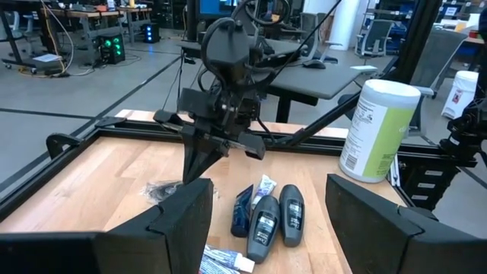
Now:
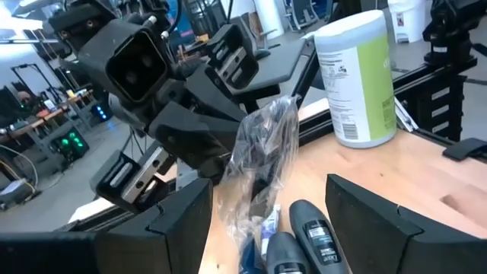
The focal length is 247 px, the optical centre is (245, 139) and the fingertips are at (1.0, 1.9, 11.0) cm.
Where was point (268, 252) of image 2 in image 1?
[258, 204]
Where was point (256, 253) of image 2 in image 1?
[249, 201]
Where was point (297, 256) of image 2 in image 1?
[275, 213]
